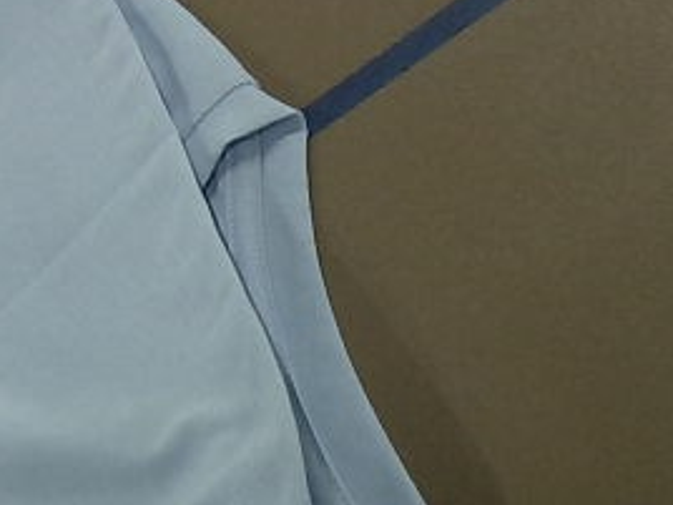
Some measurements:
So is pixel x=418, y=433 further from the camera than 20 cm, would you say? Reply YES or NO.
YES

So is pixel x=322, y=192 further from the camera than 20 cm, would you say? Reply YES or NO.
YES

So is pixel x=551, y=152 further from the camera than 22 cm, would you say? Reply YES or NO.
YES

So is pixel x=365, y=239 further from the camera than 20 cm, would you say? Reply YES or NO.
YES

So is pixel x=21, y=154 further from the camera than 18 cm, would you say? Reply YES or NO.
YES

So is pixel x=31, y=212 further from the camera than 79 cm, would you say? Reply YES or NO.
NO

